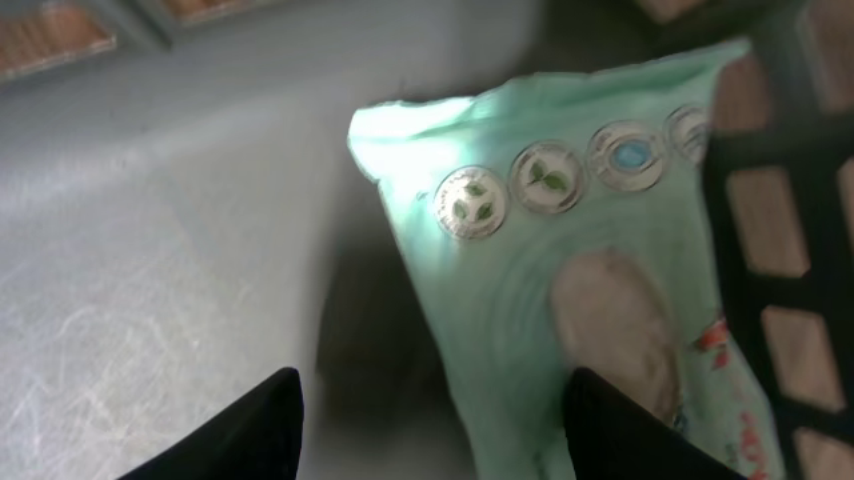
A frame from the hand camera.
**Question:** Does the end effector have to travel left to line up with the pale green soft plastic pouch? Return a boolean.
**Answer:** false

**Question:** how far in front of the tool tip is the pale green soft plastic pouch, along the approach
Give it in cm. Tell me briefly.
**Answer:** 0.9cm along the approach axis.

**Question:** Does the robot need to move its hand up or down, as its camera sees things, to point at the pale green soft plastic pouch? Tell me briefly.
**Answer:** Up in the wrist-cam view.

